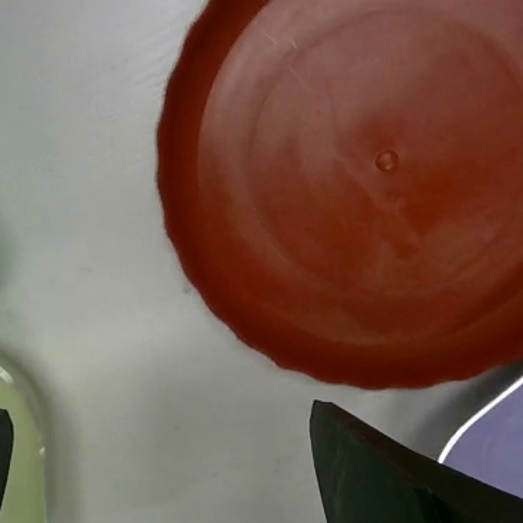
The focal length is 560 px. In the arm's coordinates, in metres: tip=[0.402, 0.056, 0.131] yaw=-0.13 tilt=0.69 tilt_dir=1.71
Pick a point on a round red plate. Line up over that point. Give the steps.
Round red plate: at (394, 176)
Spot straight below the gripper: (218, 340)
Offset right in the image ≈ 0.068 m
Offset up in the image ≈ 0.067 m
Image right, in the arm's axes = (cos(yaw), sin(yaw)) = (cos(-0.13), sin(-0.13)) = (0.992, -0.130)
Image up, in the arm's axes = (-sin(yaw), cos(yaw)) = (0.130, 0.992)
Move = offset right · image right + offset up · image up = 0.068 · (0.992, -0.130) + 0.067 · (0.130, 0.992) = (0.076, 0.058) m
New position = tip + move = (0.402, 0.056) + (0.076, 0.058) = (0.478, 0.114) m
Distance to move = √(0.076² + 0.058²) = 0.096 m
Lined up to begin with (within 0.02 m)? 0.096 ≥ 0.02, so no
